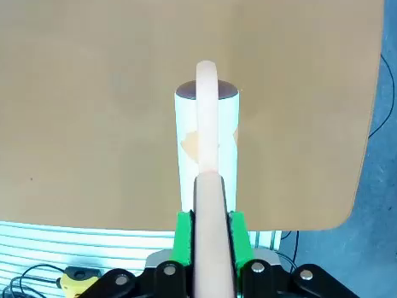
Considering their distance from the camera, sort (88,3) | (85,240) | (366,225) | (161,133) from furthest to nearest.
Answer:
(366,225), (85,240), (161,133), (88,3)

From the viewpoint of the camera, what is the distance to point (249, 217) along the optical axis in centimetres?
42.8

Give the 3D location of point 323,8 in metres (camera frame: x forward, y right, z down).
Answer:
(0.304, 0.139, -0.161)

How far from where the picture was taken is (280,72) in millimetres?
343

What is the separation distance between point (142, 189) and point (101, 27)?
0.217 meters

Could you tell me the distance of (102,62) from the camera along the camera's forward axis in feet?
1.140

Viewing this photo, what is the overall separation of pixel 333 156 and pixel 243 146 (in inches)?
4.92

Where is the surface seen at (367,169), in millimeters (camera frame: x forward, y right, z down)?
(1278, 781, 91)

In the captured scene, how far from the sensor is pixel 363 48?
31.9 cm

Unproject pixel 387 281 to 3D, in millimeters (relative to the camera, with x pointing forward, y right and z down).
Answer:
(1572, 1192, 839)

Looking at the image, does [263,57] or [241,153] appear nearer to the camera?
[263,57]

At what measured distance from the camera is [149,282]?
0.115 m

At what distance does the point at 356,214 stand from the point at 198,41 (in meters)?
1.375

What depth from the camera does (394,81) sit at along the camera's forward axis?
1112 millimetres

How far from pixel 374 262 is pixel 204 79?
1797mm

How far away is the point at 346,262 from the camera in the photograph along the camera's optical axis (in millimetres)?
1498

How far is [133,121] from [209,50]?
127mm

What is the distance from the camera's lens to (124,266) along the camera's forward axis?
595 mm

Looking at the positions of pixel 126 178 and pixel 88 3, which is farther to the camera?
pixel 126 178

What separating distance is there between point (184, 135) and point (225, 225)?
0.286 feet

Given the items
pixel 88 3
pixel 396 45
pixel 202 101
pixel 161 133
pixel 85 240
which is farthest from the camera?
pixel 396 45

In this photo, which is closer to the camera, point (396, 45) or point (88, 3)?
point (88, 3)

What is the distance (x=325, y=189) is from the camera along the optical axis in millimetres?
406
